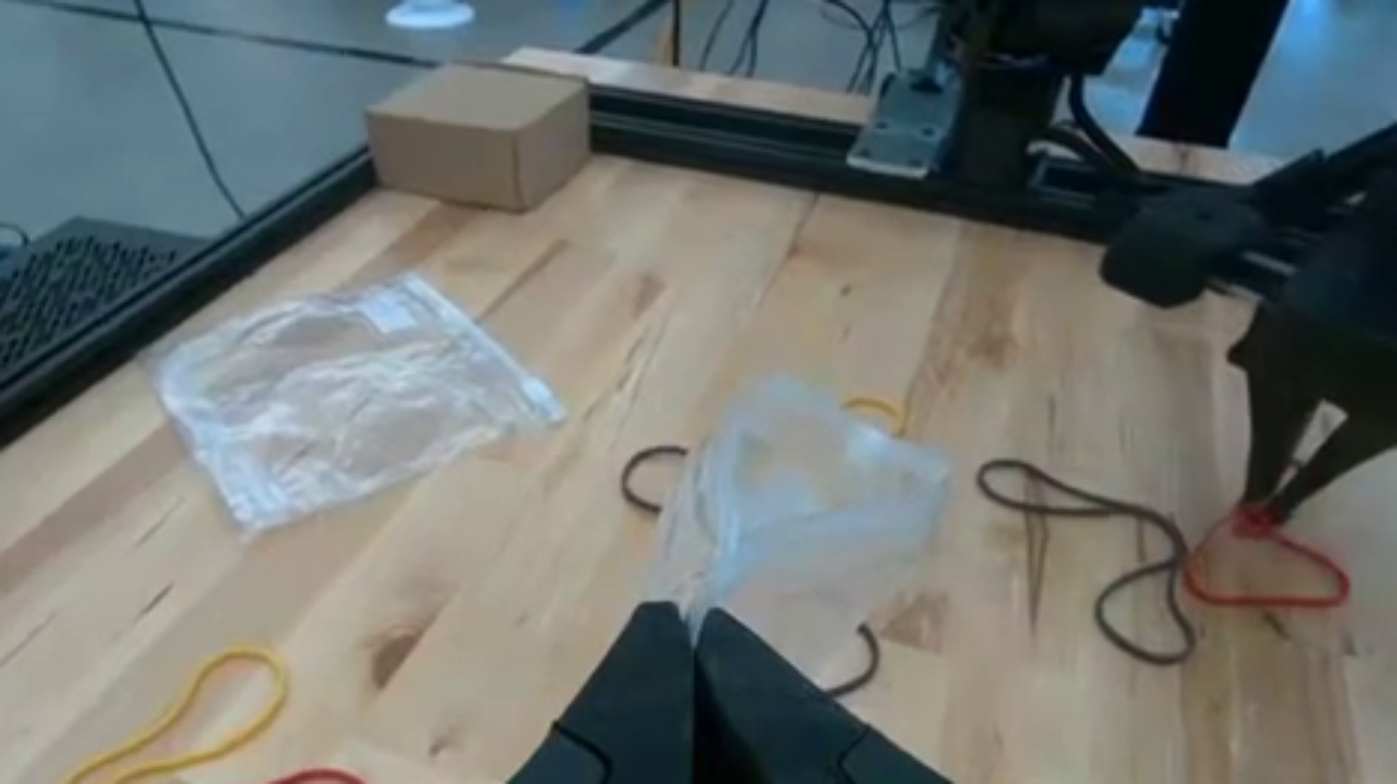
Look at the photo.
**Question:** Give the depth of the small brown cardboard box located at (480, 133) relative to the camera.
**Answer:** Approximately 583 millimetres.

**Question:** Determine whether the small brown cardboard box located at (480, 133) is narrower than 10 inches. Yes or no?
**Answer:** yes

